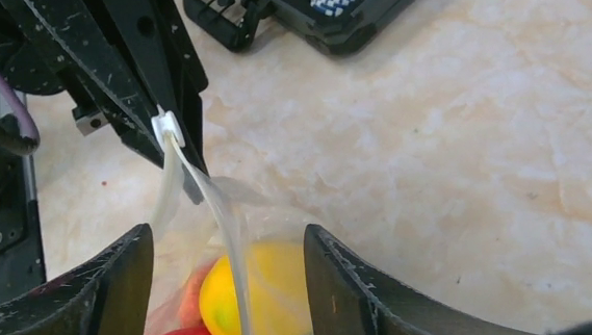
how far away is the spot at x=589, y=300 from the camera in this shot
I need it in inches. Around 12.6 inches.
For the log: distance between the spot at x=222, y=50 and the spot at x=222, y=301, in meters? Around 0.339 meters.
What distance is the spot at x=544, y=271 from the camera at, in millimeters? Around 333 millimeters.
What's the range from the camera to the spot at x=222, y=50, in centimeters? Around 50.8 centimeters.
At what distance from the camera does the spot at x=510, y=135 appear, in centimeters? Around 38.0 centimeters.
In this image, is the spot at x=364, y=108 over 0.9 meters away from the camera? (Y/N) N.
